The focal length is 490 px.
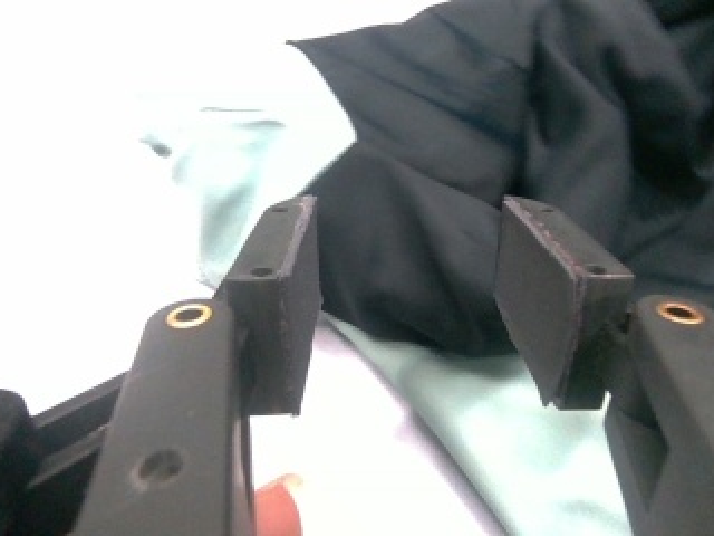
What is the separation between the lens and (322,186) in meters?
0.179

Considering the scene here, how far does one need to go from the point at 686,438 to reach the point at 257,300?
0.061 meters

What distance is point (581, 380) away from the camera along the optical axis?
0.080 meters

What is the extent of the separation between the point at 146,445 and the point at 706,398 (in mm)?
63

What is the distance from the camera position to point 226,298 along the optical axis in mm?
80

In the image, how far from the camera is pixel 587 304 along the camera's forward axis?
0.251ft

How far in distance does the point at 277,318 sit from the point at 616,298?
0.056 m

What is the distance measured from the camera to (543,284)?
89 millimetres

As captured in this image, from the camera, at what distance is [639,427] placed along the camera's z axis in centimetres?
7.1

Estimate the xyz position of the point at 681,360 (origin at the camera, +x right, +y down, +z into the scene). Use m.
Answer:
(0.042, 0.012, 0.060)

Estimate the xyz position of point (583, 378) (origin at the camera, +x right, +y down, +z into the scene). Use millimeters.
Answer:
(38, 19, 80)

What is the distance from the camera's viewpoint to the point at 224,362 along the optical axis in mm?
66

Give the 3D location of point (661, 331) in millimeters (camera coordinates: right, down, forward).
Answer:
(44, 9, 67)

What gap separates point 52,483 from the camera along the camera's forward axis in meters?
0.064

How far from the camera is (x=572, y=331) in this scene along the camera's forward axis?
0.077m
